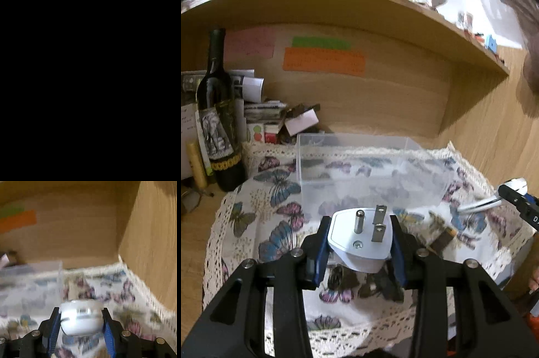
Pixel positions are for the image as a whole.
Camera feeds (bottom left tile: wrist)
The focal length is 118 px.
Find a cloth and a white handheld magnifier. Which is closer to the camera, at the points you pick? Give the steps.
Cloth: pixel (150, 312), depth ≈ 21.8 cm
White handheld magnifier: pixel (81, 320), depth ≈ 9.6 cm
Compare the depths: 9.6 < 21.8
Closer to the camera: white handheld magnifier
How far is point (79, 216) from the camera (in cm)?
40.2
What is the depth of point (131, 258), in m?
0.339
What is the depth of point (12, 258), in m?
0.423
